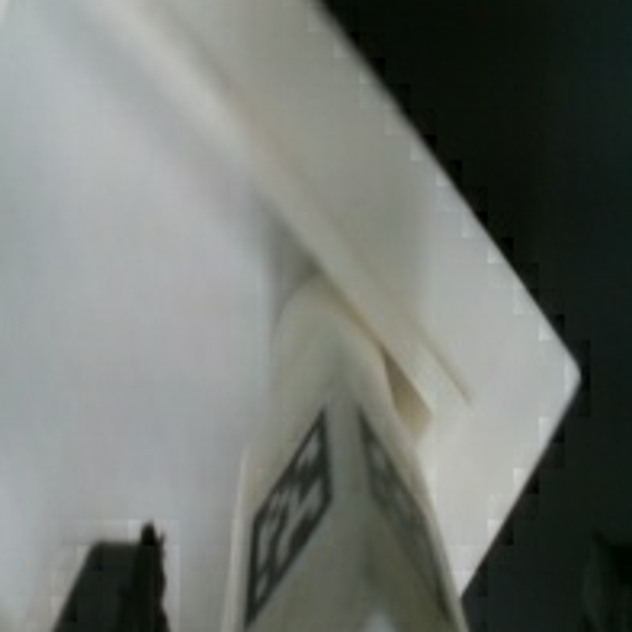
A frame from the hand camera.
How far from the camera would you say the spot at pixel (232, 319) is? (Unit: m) 0.151m
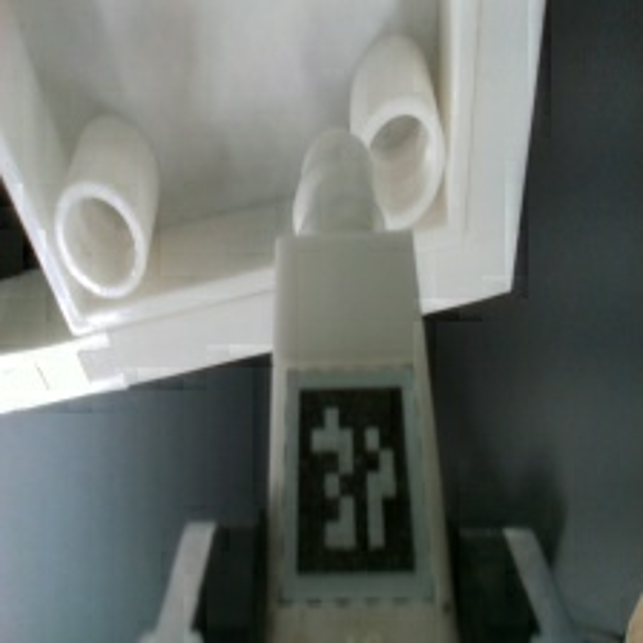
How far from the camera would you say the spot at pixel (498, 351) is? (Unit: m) 0.256m
